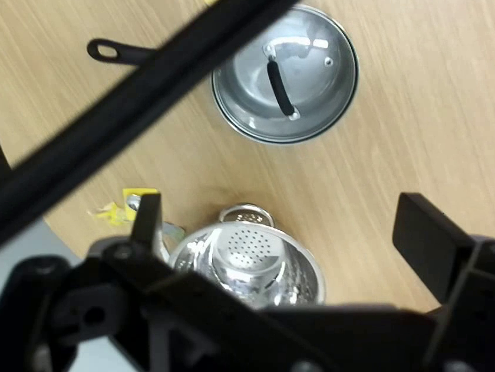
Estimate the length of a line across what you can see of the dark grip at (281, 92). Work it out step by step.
Actual size ≈ 6.6 cm
Opposite edges: (269, 61), (290, 116)
Size in pixels = √((290 - 269)² + (116 - 61)²) = 59 px
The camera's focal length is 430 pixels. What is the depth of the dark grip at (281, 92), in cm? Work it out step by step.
Distance = focal length · actual size / size in pixels = 430 · 6.6 / 59 = 48.1 cm
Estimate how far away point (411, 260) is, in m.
0.15
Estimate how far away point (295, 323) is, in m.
0.09
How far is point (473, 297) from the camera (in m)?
0.09
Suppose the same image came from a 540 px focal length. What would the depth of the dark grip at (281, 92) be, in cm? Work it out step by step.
Distance = focal length · actual size / size in pixels = 540 · 6.6 / 59 = 60.4 cm
